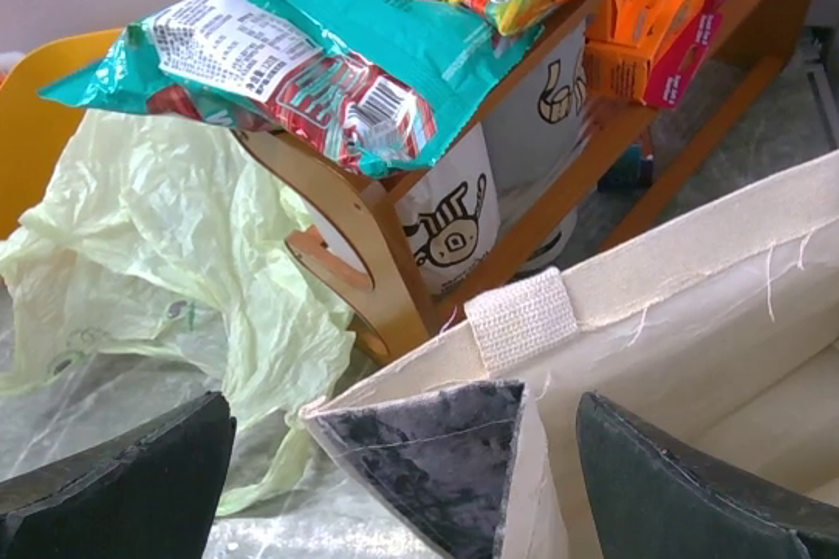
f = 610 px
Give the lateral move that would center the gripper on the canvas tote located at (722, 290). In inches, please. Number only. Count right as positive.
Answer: 4.6
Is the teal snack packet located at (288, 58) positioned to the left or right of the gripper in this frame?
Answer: left
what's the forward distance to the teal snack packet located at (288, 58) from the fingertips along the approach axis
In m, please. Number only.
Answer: 0.143
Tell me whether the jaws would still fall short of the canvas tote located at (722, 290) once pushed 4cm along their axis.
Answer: yes
